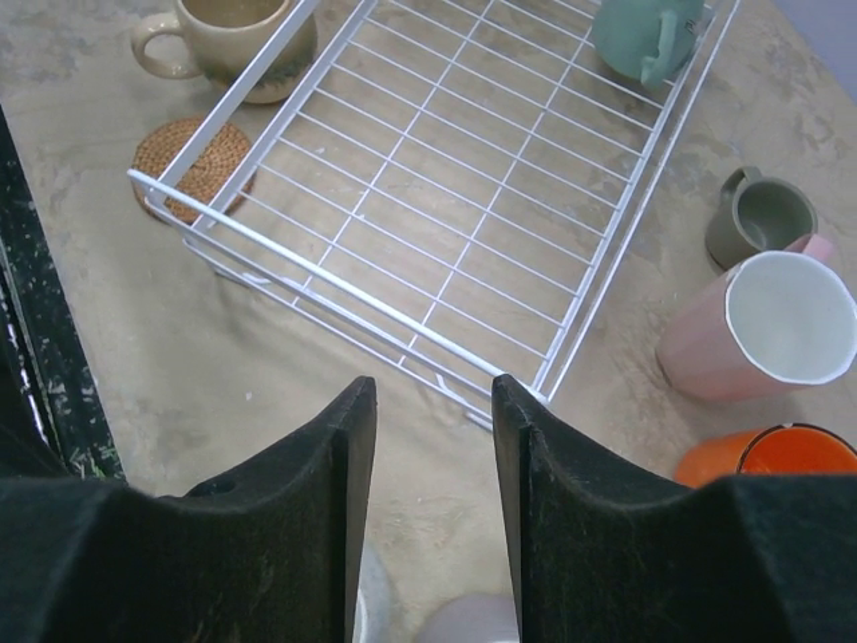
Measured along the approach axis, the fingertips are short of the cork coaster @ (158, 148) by 30.4 cm.
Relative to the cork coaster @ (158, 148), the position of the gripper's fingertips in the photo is lower.
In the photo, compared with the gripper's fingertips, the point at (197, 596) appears lower.
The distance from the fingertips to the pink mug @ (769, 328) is 30.4 cm.
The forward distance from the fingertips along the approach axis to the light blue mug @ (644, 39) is 34.0 cm.
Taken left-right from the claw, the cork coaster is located 22.9 cm left.
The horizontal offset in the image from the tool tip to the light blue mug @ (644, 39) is 16.0 cm right.
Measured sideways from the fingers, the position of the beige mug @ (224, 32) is 14.9 cm left.
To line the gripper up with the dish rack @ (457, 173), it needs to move 1.8 cm right.
